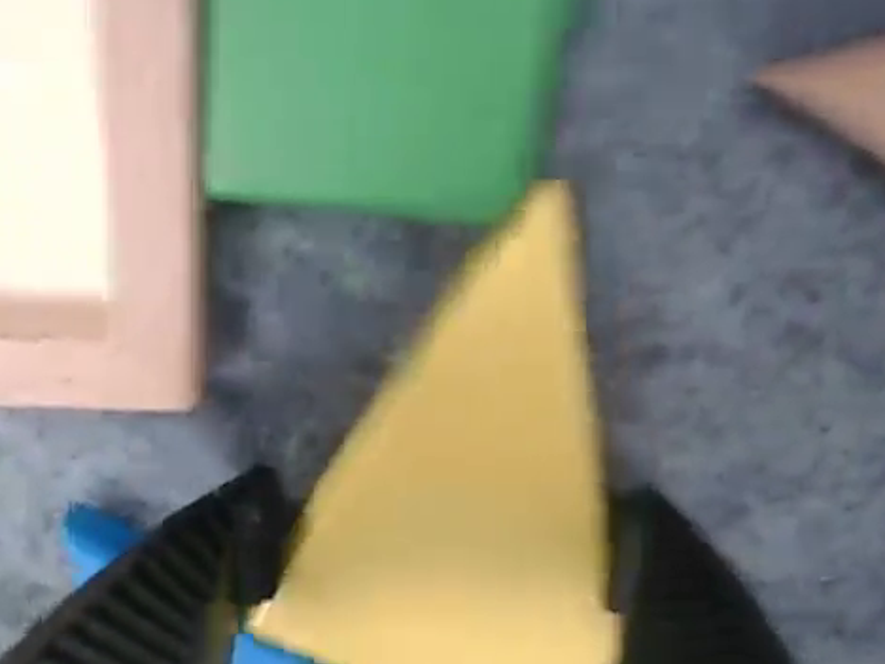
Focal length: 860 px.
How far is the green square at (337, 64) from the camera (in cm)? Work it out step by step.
Real size ≈ 3.5 cm
Edge pixels: (207, 64), (560, 64)
Size in the image = 560 - 207 = 353 px
Distance from the camera = focal length × real size / size in the image = 860 × 3.5 / 353 = 8.5 cm
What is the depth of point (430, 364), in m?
0.099
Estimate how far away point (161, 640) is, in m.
0.090
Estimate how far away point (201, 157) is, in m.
0.090
